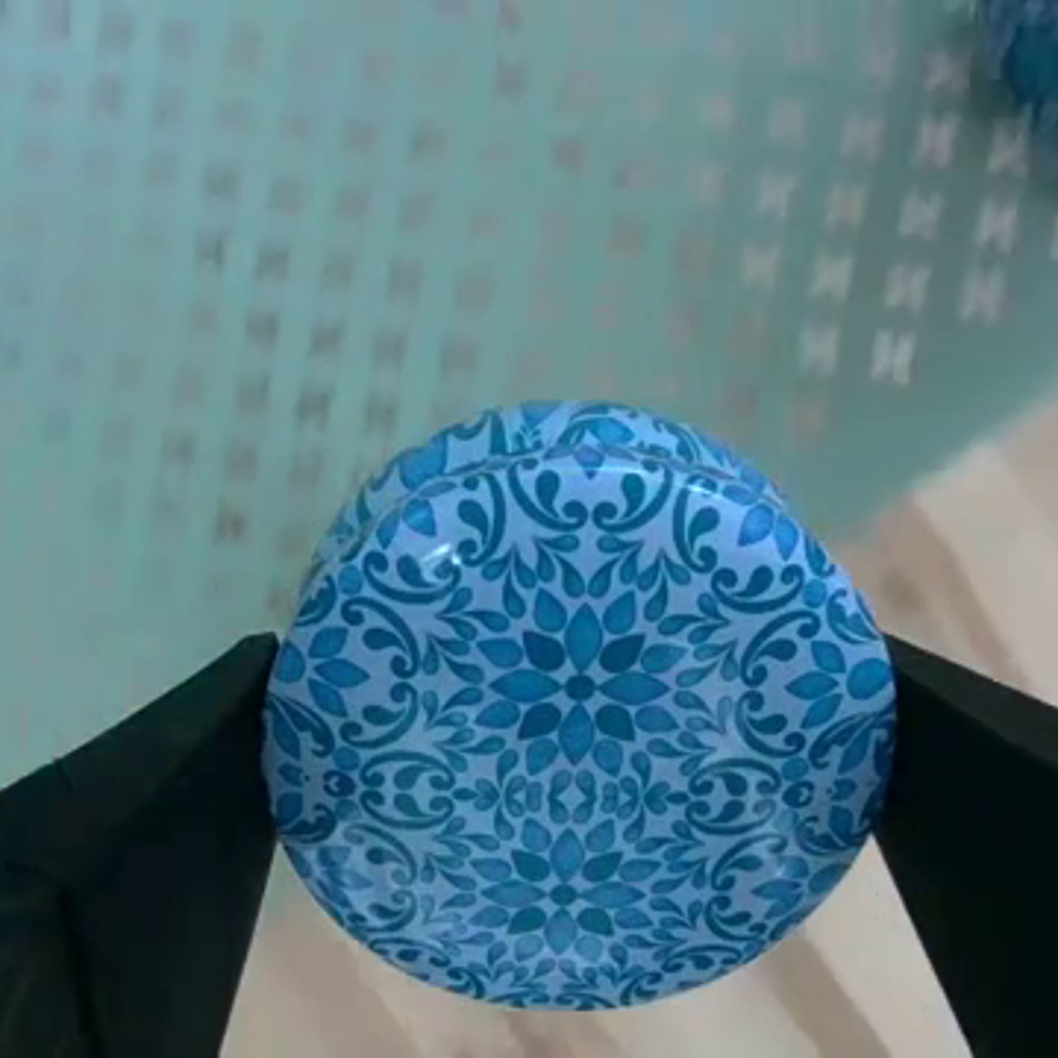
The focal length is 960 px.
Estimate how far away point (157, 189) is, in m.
0.32
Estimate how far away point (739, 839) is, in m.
0.09
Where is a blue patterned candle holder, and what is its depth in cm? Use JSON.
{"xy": [574, 747], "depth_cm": 8.8}
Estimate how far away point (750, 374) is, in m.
0.30
